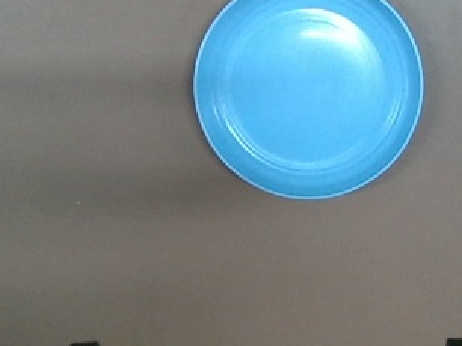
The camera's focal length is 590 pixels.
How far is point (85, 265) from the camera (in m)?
0.567
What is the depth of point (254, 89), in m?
0.520
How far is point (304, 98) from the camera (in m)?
0.523
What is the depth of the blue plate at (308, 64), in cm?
51.2
